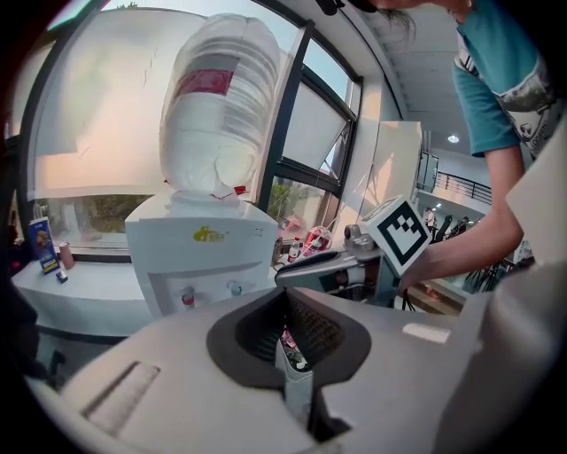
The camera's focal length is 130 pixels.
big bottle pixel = (221, 116)
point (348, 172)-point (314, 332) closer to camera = Point (314, 332)
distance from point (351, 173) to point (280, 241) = 105.8 cm
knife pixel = Not visible
